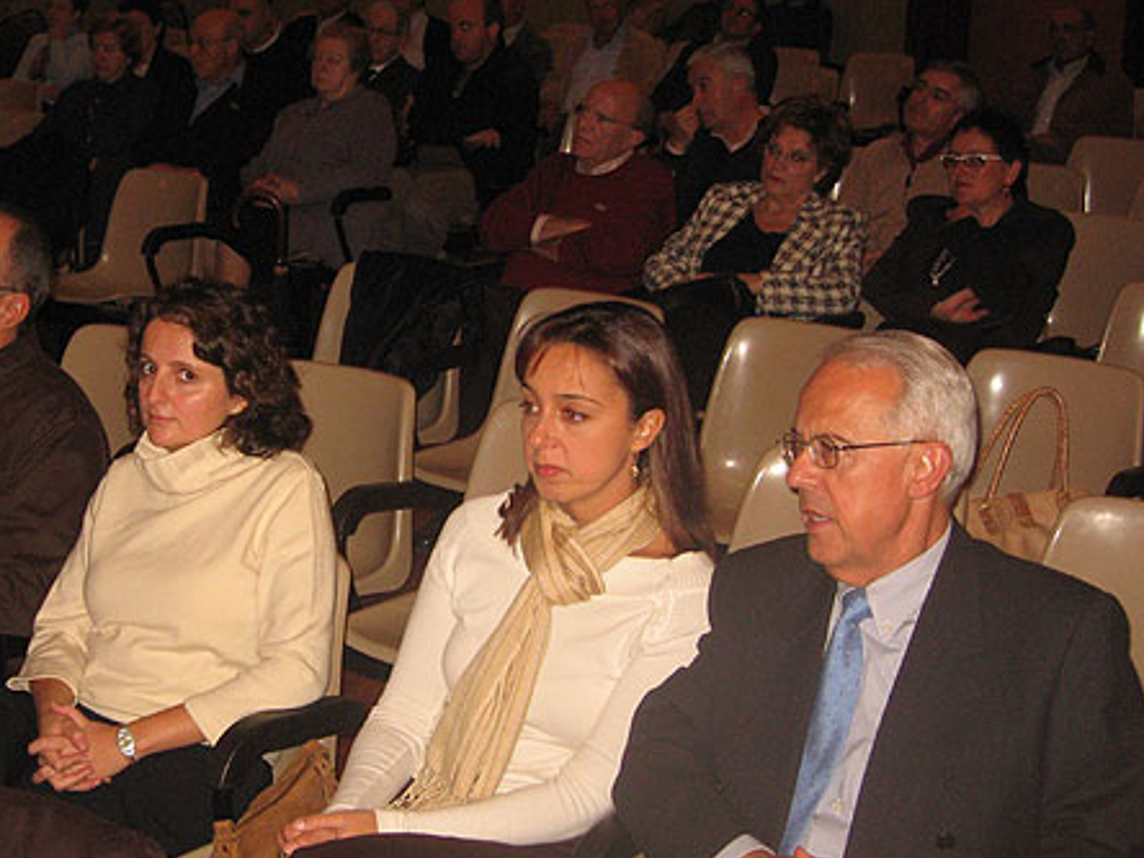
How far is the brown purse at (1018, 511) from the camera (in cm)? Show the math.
Endpoints: (1058, 390), (989, 543)
Actual size ≈ 27.2 cm
Size in the image = sqrt((1058 - 989)^2 + (543 - 390)^2) = 168 px
Focal length ≈ 1610 px
Depth = focal length * actual size / size in the image = 1610 * 27.2 / 168 = 260.7 cm
